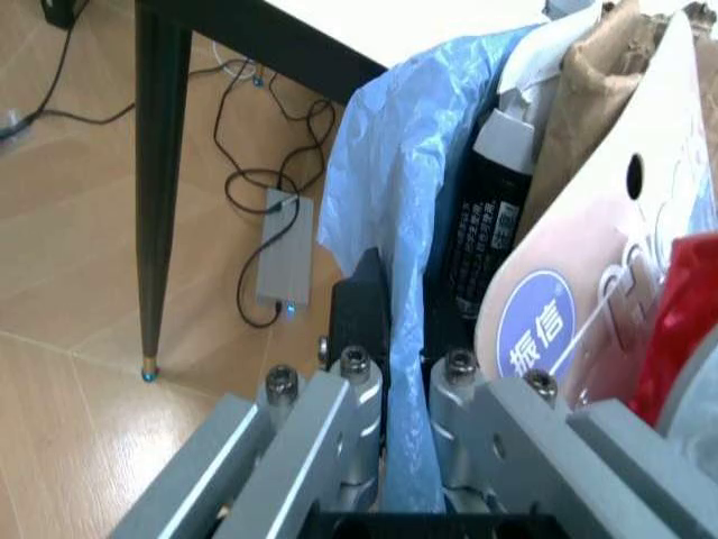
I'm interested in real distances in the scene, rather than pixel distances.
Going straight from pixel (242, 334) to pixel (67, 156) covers 552 millimetres.
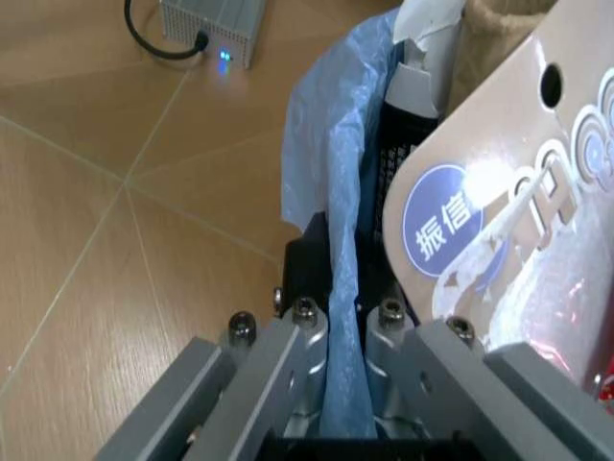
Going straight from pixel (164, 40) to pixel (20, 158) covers 225 millimetres.
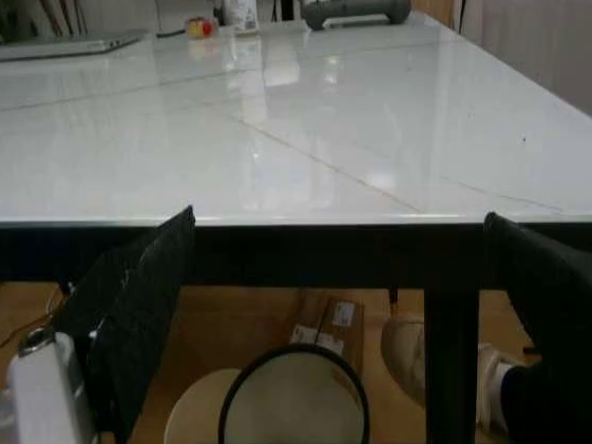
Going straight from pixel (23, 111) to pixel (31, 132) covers 94 millimetres.
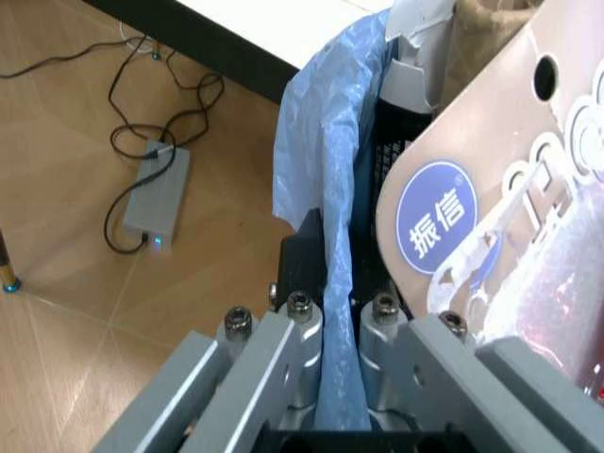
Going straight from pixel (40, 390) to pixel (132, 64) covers 855 millimetres.
